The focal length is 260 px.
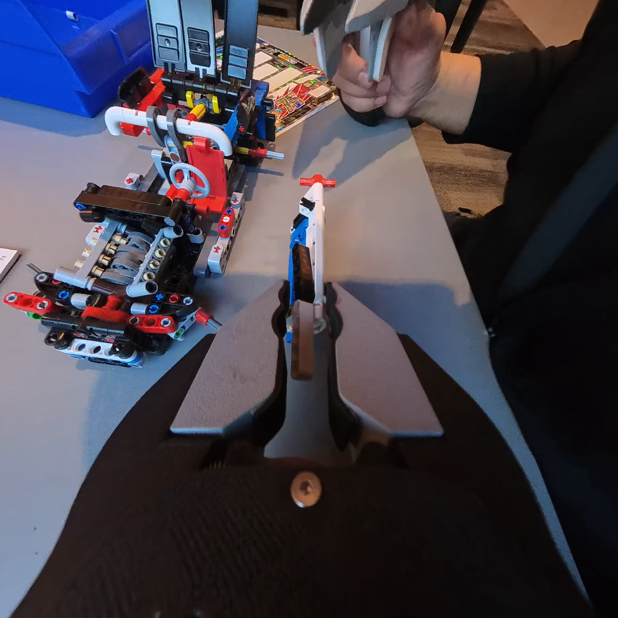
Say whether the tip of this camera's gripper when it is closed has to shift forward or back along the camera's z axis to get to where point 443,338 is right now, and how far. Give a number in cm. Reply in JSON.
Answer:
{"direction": "forward", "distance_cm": 3.7}

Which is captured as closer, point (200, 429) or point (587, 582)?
point (200, 429)

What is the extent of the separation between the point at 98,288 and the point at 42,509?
0.352 feet

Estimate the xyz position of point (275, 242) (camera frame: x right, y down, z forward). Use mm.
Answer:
(-27, -54, 209)

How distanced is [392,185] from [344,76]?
11.0cm

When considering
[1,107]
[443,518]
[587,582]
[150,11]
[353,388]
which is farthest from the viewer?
[1,107]

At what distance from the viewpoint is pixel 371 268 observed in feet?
0.688

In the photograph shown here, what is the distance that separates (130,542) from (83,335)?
0.421 feet

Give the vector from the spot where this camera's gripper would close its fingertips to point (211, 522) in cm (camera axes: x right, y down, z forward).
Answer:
(-1.7, 5.3, -10.7)

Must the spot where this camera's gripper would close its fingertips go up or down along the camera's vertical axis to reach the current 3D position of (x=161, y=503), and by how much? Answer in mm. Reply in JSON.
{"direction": "down", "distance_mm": 51}

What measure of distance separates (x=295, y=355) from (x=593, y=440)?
16.6 cm

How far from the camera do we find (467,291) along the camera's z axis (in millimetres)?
210

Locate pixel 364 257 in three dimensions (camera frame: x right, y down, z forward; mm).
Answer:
(46, -42, 214)

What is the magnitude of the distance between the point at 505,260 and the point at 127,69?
0.390 m

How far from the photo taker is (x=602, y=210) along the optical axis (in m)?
0.136

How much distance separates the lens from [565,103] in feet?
0.594

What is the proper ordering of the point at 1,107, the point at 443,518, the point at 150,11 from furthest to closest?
the point at 1,107 > the point at 150,11 > the point at 443,518

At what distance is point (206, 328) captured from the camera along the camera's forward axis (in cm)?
17.1

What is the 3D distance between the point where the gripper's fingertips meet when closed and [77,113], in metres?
0.290

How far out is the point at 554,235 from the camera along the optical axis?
0.154m

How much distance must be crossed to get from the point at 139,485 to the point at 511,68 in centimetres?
43.9

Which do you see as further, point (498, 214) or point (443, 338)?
point (498, 214)

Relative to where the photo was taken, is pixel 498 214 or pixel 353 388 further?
pixel 498 214

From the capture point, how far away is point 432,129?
1649mm

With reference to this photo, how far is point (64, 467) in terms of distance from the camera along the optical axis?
13.0 centimetres

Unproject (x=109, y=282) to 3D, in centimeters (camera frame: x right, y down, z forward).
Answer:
(-11.2, -1.5, 14.6)

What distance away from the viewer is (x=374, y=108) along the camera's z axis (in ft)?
0.897
